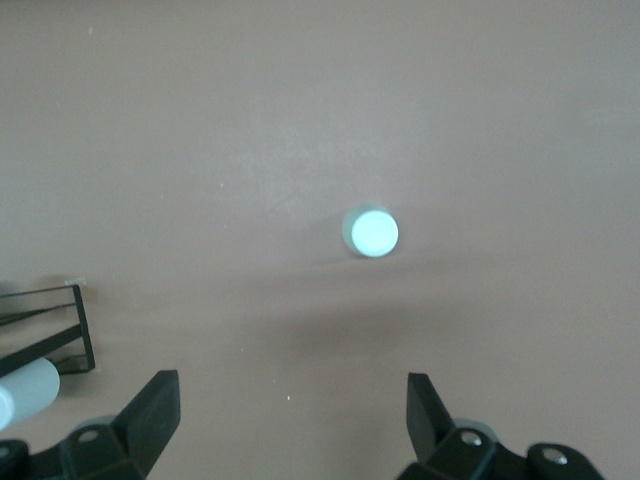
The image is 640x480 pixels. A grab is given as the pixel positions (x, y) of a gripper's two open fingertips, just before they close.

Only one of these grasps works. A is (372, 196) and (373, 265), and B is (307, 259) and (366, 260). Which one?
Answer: A

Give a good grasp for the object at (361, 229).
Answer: [[354, 257], [388, 206]]

